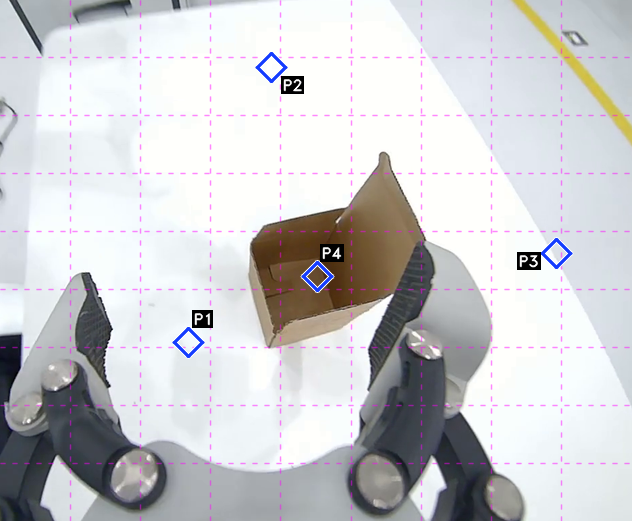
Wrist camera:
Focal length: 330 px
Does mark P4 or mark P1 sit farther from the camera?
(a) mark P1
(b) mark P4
(b) mark P4

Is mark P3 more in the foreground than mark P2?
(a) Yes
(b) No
(b) No

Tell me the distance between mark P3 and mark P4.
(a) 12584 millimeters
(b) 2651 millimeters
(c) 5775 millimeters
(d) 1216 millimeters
(d) 1216 millimeters

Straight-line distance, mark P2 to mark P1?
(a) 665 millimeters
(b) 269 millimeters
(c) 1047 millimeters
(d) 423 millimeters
(d) 423 millimeters

